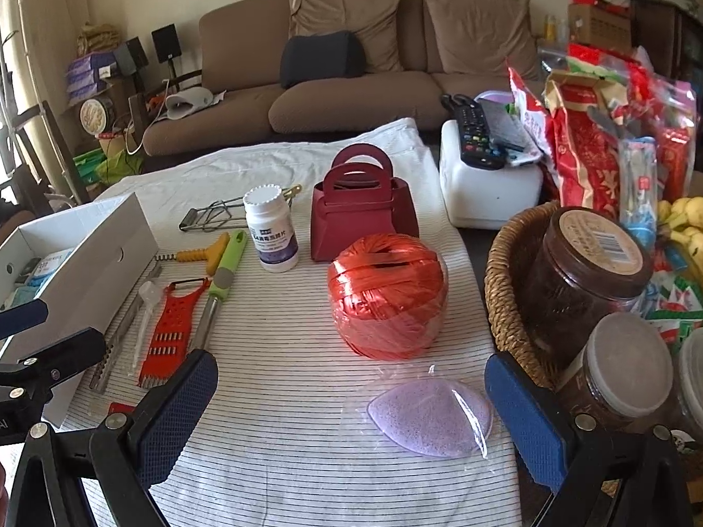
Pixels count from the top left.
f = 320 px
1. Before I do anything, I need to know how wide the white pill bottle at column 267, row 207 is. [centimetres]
4.5 centimetres
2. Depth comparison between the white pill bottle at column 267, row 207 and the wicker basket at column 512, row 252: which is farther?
the white pill bottle
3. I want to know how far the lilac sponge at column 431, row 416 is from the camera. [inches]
8.2 inches
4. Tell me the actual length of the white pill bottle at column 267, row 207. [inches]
3.9 inches
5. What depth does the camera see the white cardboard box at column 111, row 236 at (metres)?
0.325 metres
